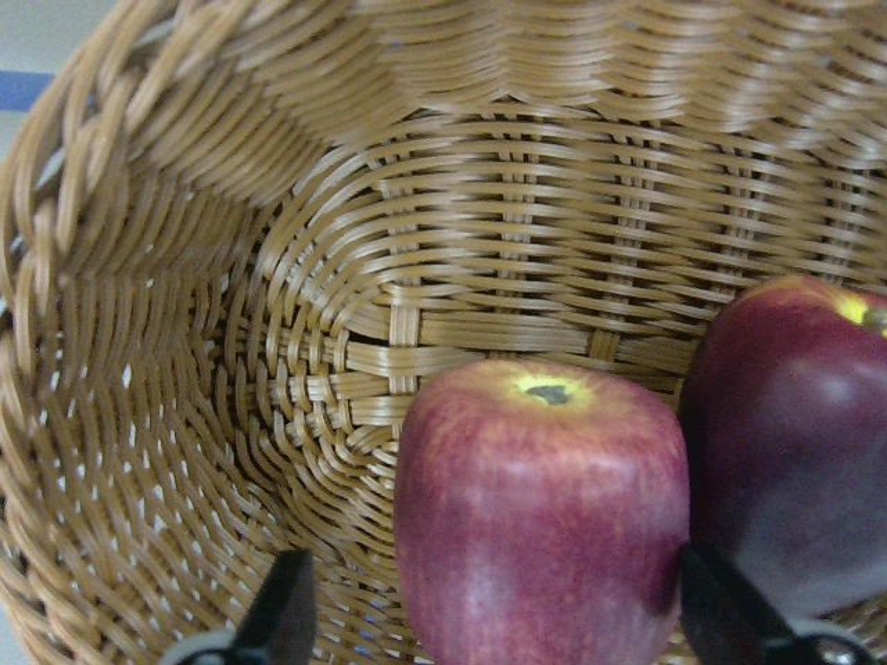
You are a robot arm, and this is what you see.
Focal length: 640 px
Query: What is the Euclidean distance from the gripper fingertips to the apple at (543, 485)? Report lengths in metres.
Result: It's 0.040 metres.
